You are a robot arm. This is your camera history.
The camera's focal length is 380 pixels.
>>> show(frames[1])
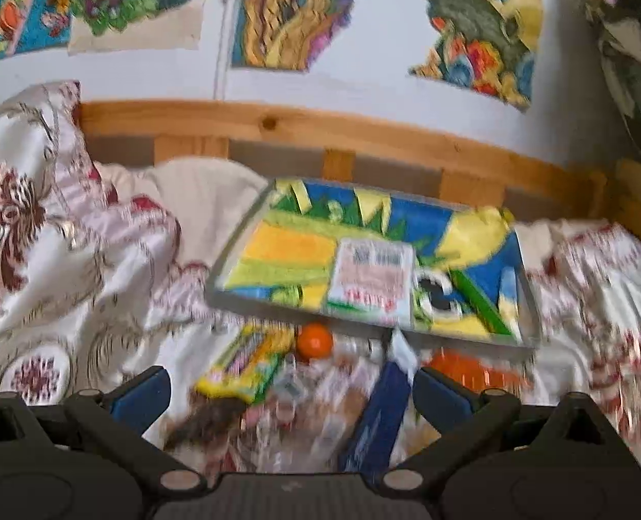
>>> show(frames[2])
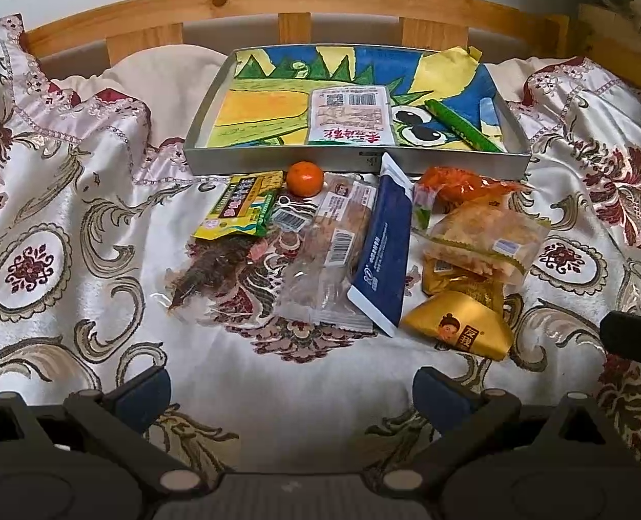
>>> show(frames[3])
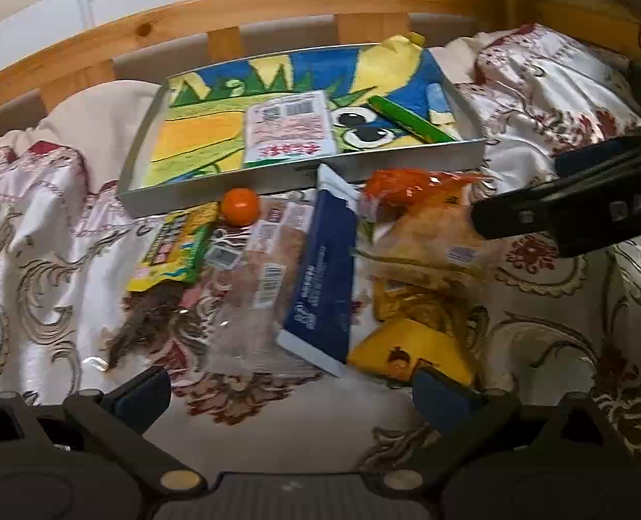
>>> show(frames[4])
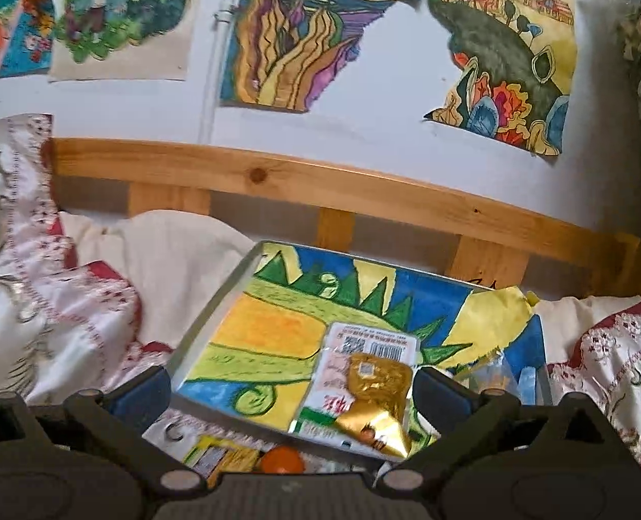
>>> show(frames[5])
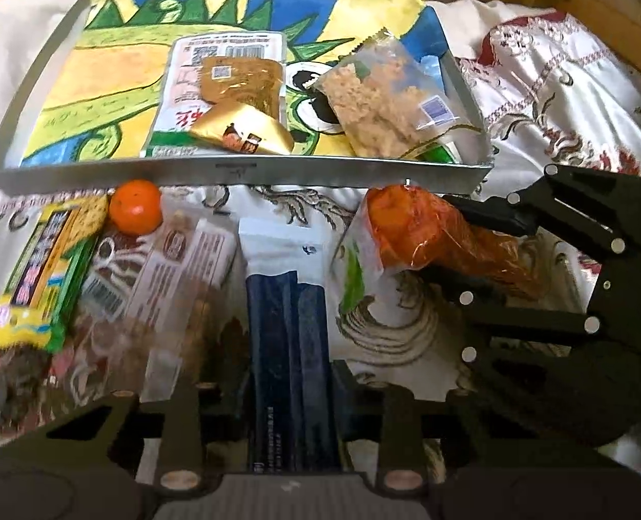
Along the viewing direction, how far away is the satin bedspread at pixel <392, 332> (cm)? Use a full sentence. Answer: The satin bedspread at pixel <392, 332> sits 19.1cm from the camera.
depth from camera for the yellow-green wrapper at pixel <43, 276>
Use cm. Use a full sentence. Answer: The yellow-green wrapper at pixel <43, 276> is at a depth of 16.3cm.
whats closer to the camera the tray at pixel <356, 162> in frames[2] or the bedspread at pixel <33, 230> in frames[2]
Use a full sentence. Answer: Comparing the tray at pixel <356, 162> in frames[2] with the bedspread at pixel <33, 230> in frames[2], the nearer to the camera is the bedspread.
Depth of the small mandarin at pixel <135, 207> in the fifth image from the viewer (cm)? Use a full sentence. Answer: The camera sees the small mandarin at pixel <135, 207> in the fifth image at a depth of 19.7cm.
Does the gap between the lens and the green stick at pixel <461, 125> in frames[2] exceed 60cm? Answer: No.
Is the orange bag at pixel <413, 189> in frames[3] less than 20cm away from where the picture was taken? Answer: No.
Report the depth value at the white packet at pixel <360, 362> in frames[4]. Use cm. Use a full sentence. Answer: The depth of the white packet at pixel <360, 362> in frames[4] is 35.2cm.
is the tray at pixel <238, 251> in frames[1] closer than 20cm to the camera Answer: No.
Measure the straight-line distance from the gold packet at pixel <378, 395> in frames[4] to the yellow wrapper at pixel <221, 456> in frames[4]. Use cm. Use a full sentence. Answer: From the gold packet at pixel <378, 395> in frames[4] to the yellow wrapper at pixel <221, 456> in frames[4] it is 14.4cm.
